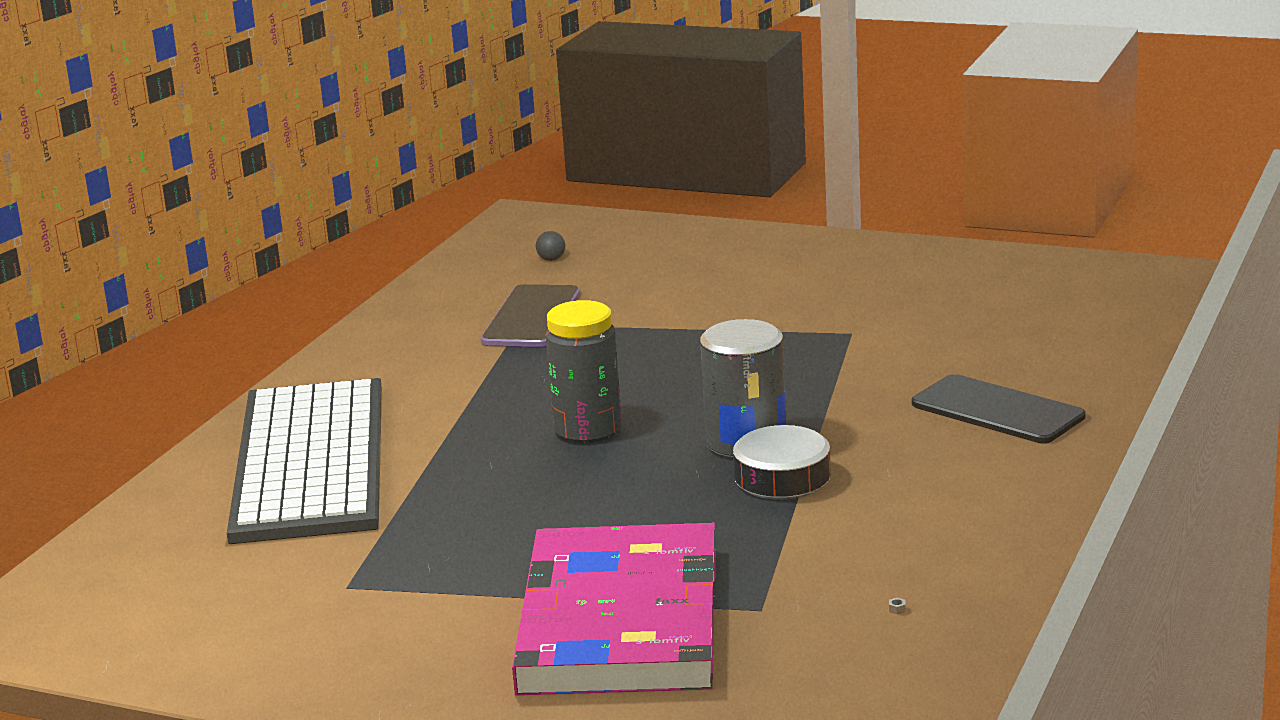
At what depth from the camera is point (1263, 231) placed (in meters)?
2.192

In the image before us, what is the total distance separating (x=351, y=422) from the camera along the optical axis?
7.018 feet

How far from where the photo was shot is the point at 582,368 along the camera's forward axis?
2061 mm

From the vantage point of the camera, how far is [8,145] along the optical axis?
4.411m

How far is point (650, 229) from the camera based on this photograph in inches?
102.66

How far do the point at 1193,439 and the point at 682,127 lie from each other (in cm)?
351.1

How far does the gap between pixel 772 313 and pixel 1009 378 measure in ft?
0.959

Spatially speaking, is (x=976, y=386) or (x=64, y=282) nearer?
(x=976, y=386)

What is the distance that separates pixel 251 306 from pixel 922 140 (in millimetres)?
1772

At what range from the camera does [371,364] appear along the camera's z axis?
2298mm

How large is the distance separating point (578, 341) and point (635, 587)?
33.2 centimetres

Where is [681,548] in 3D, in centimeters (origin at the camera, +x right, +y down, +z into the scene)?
(3.4, 15.4, 184.5)

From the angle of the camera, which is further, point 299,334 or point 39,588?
point 299,334

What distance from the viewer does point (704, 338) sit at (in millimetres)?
2027

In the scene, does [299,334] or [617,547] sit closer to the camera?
[617,547]

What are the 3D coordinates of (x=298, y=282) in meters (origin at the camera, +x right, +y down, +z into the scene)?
(-0.758, -0.172, 5.021)

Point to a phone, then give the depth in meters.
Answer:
(527, 315), 2.370 meters

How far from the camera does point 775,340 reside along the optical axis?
2.015m
